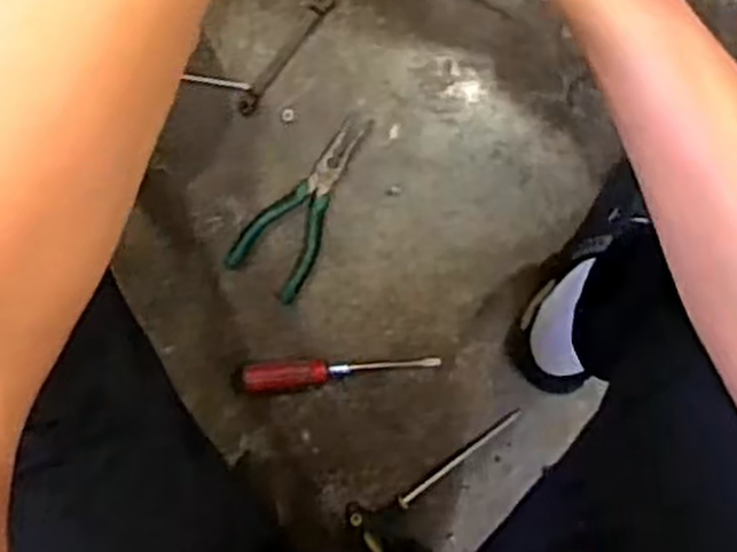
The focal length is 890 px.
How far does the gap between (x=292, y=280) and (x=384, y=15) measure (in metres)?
0.275

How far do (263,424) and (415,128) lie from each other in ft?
1.081

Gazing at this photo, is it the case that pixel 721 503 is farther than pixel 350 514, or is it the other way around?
pixel 350 514

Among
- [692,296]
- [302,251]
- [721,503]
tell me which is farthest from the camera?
[302,251]

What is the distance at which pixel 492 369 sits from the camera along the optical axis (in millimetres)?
911

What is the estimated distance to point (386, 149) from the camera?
2.886 ft

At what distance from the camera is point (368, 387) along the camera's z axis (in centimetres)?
89.7

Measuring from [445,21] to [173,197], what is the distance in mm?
321

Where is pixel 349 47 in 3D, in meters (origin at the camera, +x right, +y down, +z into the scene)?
(-0.019, -0.224, 0.866)

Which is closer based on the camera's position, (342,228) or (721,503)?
(721,503)

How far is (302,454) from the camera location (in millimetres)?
883

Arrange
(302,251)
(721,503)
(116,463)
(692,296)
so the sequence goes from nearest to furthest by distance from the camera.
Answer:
1. (692,296)
2. (721,503)
3. (116,463)
4. (302,251)

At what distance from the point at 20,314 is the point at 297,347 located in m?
0.611

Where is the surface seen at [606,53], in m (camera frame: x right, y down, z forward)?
(0.097, -0.091, 0.363)

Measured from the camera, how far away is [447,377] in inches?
35.78

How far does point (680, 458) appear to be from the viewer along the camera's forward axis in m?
0.447

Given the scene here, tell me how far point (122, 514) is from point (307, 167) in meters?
0.429

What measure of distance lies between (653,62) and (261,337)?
22.80 inches

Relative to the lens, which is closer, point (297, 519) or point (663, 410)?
point (663, 410)

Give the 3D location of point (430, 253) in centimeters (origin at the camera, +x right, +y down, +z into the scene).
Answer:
(6.1, -2.2, 87.8)

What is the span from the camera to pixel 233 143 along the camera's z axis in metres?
0.876

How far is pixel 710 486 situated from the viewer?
0.441 m

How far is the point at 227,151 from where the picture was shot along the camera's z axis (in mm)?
877
